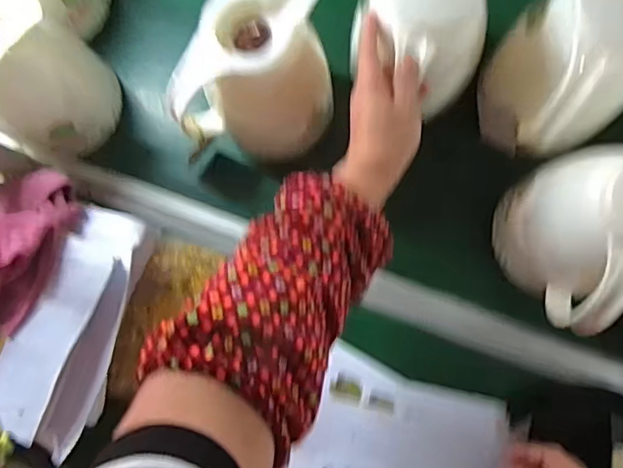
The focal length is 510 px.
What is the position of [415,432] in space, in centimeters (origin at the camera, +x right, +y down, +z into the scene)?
(11.6, 22.0, 58.6)

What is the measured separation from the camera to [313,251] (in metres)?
0.384

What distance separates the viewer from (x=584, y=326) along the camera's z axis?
46.6 cm

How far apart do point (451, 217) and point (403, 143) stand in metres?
0.234

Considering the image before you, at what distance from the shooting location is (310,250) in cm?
38.5

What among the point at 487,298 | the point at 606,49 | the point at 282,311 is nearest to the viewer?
the point at 282,311

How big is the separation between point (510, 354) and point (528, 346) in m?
0.024

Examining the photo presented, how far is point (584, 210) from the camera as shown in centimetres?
44.2

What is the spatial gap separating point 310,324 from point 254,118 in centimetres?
26.4

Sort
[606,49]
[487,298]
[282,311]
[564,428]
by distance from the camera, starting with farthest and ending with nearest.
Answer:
[487,298]
[564,428]
[606,49]
[282,311]

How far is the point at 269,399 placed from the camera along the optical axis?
1.068ft

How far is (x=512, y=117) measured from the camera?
1.837 feet

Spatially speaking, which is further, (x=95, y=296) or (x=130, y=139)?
(x=130, y=139)

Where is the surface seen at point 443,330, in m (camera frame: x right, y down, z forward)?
(0.152, 0.111, 0.602)

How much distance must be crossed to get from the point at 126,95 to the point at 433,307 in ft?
1.494

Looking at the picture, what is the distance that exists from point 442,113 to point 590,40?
0.208m

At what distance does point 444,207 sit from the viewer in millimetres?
643

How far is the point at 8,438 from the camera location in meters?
0.478

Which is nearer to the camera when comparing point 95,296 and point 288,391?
point 288,391

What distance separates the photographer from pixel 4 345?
1.580 feet

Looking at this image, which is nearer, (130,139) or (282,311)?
(282,311)

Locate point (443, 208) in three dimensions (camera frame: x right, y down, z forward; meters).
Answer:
(0.164, -0.032, 0.643)

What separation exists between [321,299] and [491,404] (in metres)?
0.331
